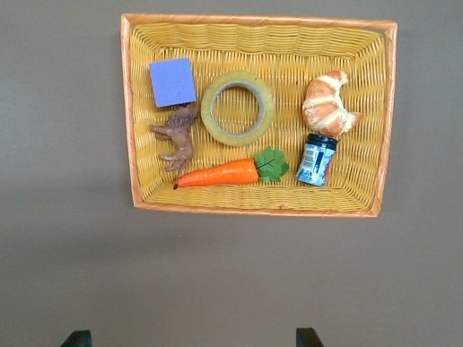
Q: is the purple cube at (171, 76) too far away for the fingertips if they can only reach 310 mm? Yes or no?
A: Yes.
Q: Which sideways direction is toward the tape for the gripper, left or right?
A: Right.
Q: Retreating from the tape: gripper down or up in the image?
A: Down.
